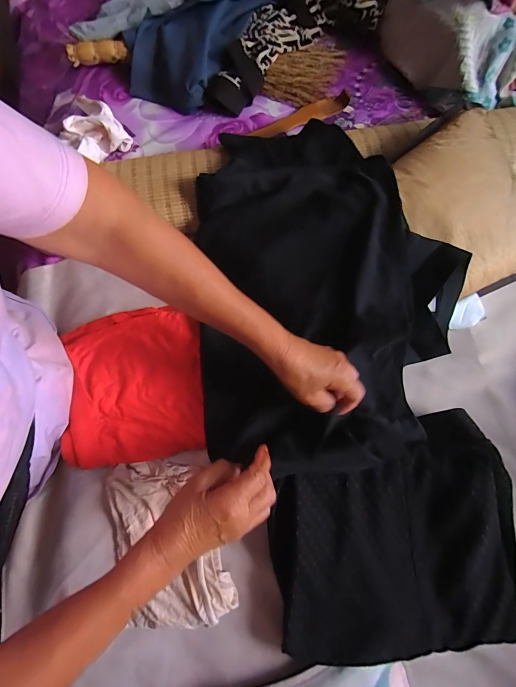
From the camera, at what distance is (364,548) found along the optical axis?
1.244 feet

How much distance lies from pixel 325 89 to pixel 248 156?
0.27 m

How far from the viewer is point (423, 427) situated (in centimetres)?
42.5

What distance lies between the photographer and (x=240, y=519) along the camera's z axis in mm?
289

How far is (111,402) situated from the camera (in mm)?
446

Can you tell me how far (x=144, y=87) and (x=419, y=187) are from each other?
1.642ft

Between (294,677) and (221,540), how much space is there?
0.727 ft

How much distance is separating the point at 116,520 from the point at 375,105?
0.79 meters

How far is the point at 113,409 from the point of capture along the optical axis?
44.3 centimetres

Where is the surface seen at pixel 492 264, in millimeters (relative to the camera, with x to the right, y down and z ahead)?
(328, -110, 457)

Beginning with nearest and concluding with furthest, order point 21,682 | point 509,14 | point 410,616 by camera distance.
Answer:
point 21,682 < point 410,616 < point 509,14

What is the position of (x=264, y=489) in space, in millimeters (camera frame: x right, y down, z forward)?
(7, 138, 309)

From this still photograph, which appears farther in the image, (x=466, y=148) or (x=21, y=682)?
(x=466, y=148)

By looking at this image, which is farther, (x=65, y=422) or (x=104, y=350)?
(x=104, y=350)

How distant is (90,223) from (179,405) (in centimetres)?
27.6

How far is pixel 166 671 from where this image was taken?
37.7cm

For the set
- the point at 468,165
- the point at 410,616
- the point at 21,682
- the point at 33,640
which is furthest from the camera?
the point at 468,165

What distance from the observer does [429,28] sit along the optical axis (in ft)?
1.79

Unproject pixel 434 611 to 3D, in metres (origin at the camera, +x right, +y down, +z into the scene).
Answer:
(0.198, 0.301, 0.367)

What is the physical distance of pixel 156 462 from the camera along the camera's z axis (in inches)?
17.05

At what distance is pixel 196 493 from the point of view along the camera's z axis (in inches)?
11.66

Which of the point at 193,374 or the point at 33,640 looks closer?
the point at 33,640

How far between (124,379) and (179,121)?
47.0cm
